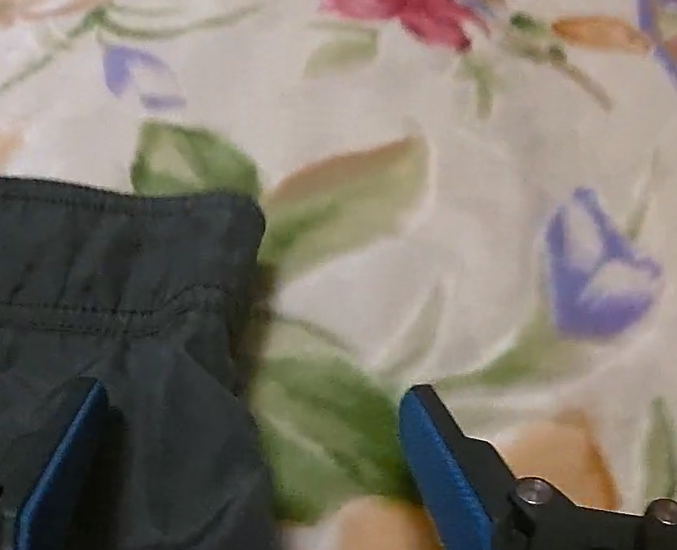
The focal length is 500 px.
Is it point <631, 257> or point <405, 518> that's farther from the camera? point <631, 257>
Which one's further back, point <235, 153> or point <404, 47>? point <404, 47>
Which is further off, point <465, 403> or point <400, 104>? point <400, 104>
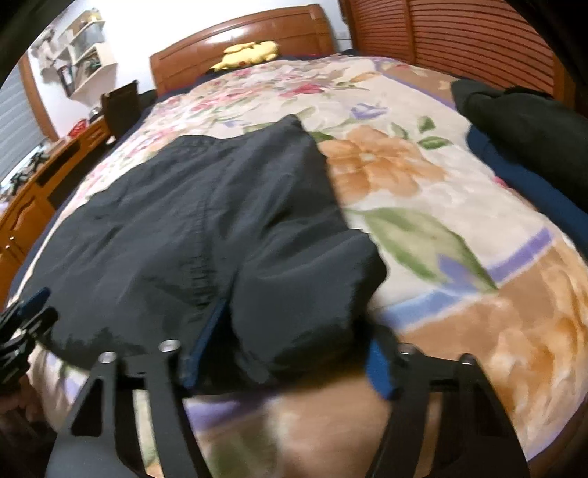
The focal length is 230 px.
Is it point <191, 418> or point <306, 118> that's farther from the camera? point <306, 118>
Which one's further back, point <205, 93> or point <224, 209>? point <205, 93>
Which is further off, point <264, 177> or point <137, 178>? point <137, 178>
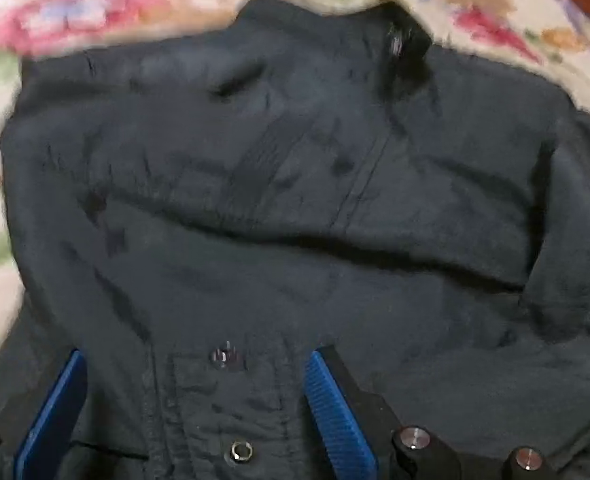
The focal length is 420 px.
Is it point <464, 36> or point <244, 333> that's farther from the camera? point <464, 36>
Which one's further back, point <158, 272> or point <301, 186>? point <301, 186>
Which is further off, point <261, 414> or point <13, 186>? point <13, 186>
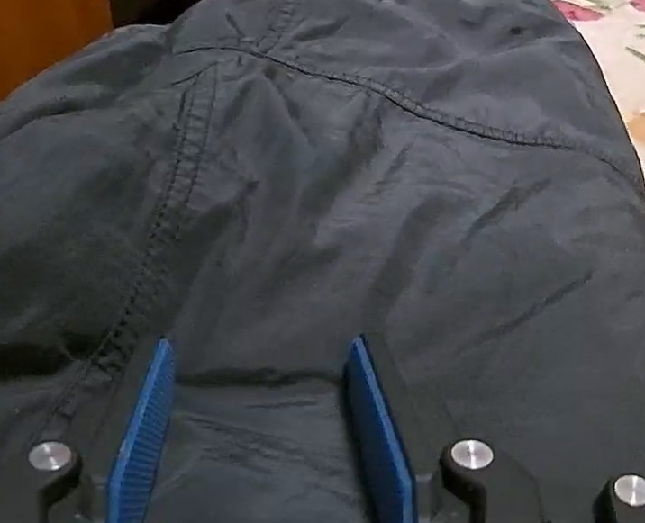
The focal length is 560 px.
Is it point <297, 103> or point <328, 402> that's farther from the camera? point <297, 103>
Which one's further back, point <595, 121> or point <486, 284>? point <595, 121>
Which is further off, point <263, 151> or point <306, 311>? point <263, 151>
